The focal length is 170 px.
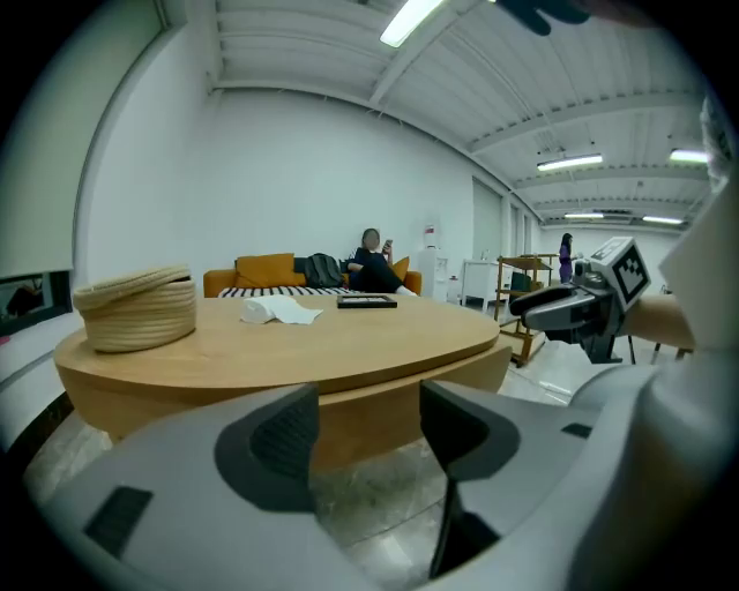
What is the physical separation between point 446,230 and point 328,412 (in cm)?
277.8

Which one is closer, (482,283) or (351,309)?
(351,309)

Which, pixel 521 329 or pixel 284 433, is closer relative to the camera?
pixel 284 433

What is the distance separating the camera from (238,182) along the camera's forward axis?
4.139 ft

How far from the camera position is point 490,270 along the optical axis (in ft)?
7.601

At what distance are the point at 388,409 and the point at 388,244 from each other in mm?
1590

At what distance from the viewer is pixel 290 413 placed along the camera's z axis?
66 millimetres

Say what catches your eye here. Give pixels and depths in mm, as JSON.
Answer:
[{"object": "overhanging tabletop", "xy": [301, 348], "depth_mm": 200}]

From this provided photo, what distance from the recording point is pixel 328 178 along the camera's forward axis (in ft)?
5.318

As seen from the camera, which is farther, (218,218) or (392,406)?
(218,218)

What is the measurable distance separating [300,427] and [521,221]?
19.173 ft

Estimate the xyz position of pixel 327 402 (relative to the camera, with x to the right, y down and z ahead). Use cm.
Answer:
(-3.7, 9.1, 13.6)

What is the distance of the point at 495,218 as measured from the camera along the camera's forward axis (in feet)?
10.220

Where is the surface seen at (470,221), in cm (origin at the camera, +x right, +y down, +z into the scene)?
(173.3, -132.5, 261.7)

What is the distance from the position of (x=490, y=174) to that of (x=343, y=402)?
4500 millimetres

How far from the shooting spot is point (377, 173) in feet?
5.981

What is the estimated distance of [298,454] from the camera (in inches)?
2.55

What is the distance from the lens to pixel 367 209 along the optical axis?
73.05 inches
